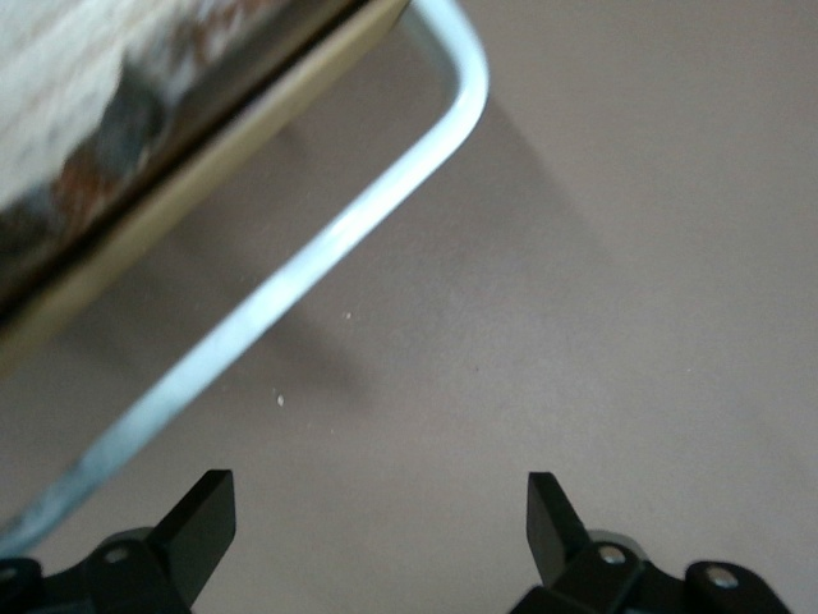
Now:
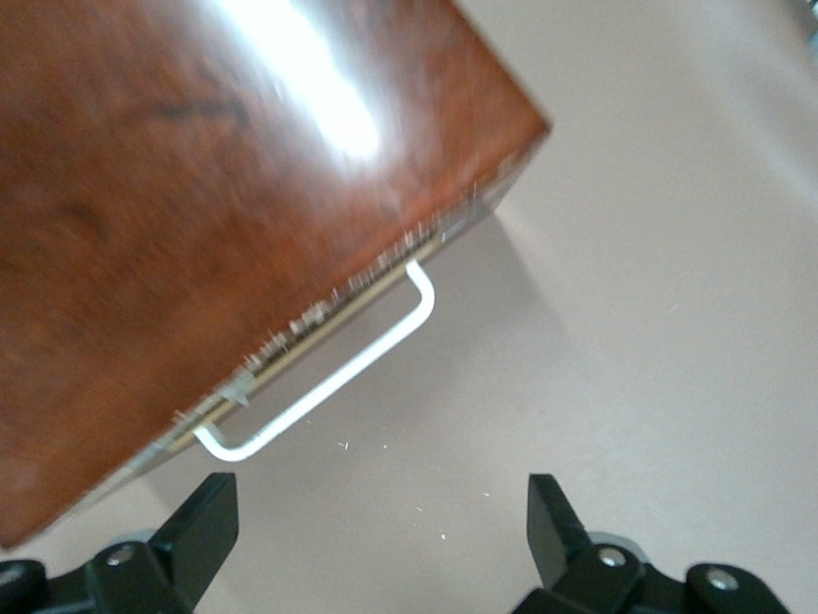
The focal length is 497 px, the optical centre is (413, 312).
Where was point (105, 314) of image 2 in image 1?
out of view
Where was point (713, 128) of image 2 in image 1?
out of view
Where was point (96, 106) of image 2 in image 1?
out of view
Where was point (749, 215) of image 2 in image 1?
out of view
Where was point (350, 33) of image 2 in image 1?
out of view
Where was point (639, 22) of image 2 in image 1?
out of view
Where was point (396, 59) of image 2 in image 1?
out of view
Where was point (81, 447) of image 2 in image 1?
out of view
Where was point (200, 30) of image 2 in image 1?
out of view
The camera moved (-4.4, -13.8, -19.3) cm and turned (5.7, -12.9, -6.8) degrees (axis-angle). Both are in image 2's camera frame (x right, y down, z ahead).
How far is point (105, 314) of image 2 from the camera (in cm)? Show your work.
In image 1: out of view, so can't triangulate
Depth by eye: about 24.0 cm
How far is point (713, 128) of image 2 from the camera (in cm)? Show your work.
In image 1: out of view, so can't triangulate
Depth by eye: about 44.2 cm
